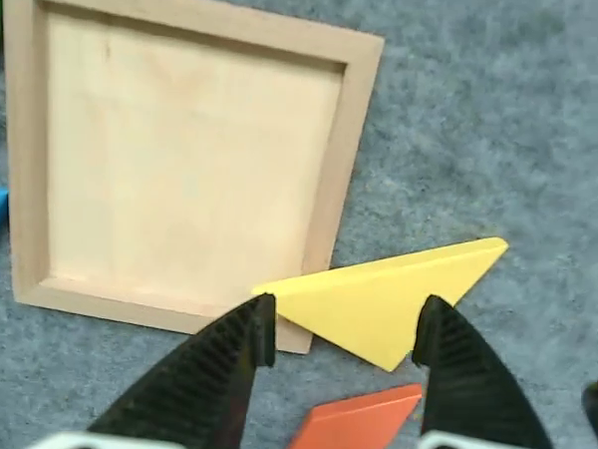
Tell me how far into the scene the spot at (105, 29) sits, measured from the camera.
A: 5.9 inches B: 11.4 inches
A

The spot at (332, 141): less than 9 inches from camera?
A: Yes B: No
A

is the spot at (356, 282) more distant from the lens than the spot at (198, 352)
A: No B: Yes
B

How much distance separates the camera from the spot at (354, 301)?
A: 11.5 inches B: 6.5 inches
B

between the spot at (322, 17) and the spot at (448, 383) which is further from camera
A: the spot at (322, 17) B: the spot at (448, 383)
A

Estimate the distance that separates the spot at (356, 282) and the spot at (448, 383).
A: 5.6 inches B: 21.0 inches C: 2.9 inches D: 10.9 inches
C

